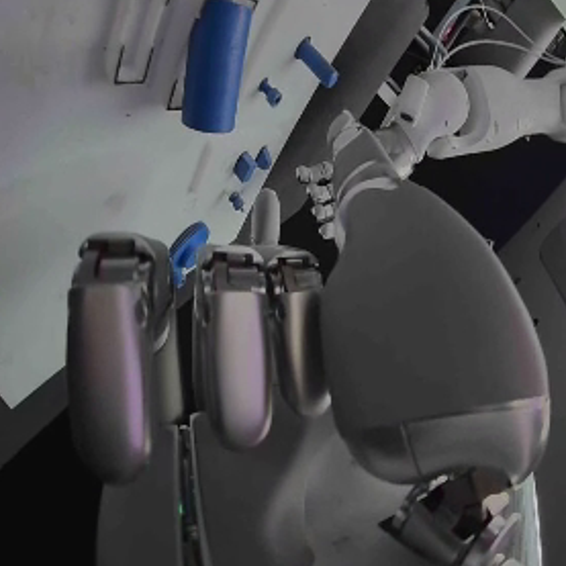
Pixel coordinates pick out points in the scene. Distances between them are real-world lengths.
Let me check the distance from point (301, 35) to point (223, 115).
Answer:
5.2in
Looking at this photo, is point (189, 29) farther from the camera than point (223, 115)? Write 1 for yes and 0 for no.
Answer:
0
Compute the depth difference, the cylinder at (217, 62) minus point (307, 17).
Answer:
-2.7in
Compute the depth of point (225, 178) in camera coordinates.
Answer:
11.8in
